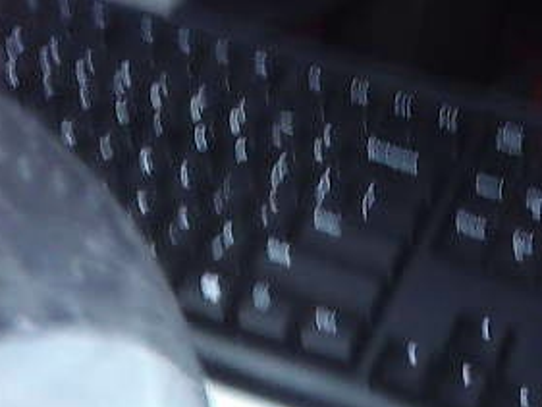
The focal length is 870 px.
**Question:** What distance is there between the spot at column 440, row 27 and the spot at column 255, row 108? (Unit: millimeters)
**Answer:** 84 millimetres

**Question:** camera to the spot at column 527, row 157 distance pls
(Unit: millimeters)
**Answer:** 341 millimetres

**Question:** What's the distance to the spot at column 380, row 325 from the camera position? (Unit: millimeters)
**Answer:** 303 millimetres

